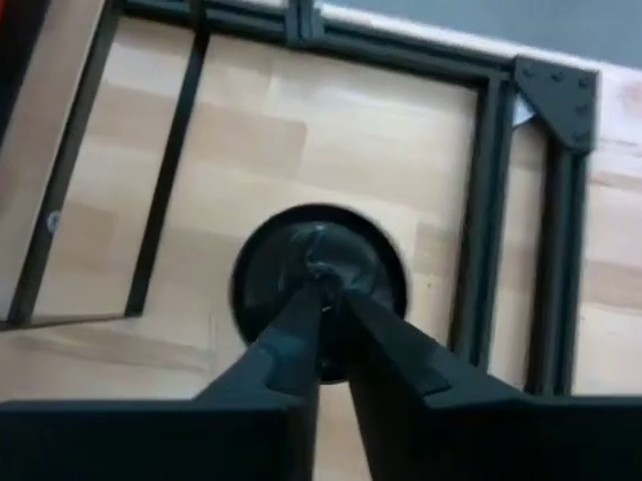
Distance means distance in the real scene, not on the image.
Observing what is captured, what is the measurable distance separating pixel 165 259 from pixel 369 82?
0.190m

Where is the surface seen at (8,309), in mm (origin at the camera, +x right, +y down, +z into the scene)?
(-96, 21, 128)

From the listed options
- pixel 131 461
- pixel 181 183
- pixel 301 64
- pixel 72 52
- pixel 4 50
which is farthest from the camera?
pixel 301 64

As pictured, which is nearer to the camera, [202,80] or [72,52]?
[72,52]

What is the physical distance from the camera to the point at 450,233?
303mm

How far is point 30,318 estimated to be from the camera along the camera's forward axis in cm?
13.8

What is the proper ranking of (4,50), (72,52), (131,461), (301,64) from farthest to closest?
(301,64) → (72,52) → (4,50) → (131,461)

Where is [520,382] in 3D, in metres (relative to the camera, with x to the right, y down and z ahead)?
(0.129, 0.092, 0.288)

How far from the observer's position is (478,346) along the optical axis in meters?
0.281

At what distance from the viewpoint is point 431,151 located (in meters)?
0.312

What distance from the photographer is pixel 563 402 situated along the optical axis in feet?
0.120

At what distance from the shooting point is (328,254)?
131 millimetres

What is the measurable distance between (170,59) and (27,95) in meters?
0.212

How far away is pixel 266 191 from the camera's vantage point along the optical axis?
0.294m

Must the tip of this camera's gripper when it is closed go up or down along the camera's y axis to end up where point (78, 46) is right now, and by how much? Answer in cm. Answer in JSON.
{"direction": "up", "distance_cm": 8.0}

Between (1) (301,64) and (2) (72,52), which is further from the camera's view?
(1) (301,64)

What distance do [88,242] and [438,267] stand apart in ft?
0.761

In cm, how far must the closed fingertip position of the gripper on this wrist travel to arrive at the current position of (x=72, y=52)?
11.5

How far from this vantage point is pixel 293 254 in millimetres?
130

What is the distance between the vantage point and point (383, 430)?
0.075 metres

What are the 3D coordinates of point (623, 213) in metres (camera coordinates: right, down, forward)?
(0.217, -0.020, 0.321)

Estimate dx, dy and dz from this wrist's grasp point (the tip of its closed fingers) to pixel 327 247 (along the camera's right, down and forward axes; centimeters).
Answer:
(-0.3, -1.5, 2.2)

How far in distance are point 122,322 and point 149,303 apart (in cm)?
2.0

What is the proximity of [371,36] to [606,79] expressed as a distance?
0.186m

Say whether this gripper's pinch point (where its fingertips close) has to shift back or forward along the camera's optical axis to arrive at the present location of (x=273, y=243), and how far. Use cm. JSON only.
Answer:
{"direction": "forward", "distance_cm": 2.4}

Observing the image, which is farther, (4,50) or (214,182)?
(214,182)

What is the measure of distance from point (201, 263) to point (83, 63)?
15.9 cm
